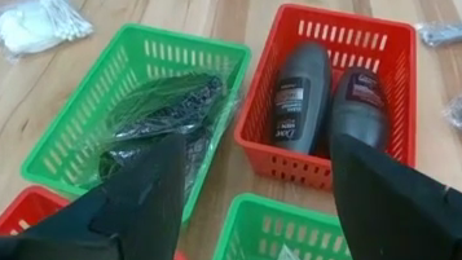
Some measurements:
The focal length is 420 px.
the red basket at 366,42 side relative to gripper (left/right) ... Right.
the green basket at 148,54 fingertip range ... 268 mm.
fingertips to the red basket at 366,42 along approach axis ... 255 mm.
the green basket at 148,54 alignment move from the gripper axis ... Left 79 mm / down 49 mm.
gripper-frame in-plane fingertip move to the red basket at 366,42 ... Right 110 mm / down 38 mm.
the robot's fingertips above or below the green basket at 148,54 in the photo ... Below.
